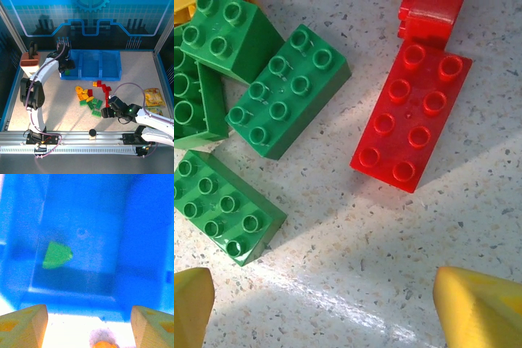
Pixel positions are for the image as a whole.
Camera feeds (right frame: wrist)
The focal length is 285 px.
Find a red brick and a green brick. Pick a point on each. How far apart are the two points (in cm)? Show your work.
Red brick: at (412, 116), depth ≈ 12.4 cm
Green brick: at (223, 206), depth ≈ 14.4 cm
Gap in the image plane ≈ 9.9 cm
Depth gap = 14.4 - 12.4 = 2.0 cm
Straight-line distance = √(gap in the image plane² + depth gap²) = √(9.9² + 2.0²) = 10.1 cm
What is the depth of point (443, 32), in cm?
11.7
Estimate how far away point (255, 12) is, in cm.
12.6
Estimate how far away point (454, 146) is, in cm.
13.9
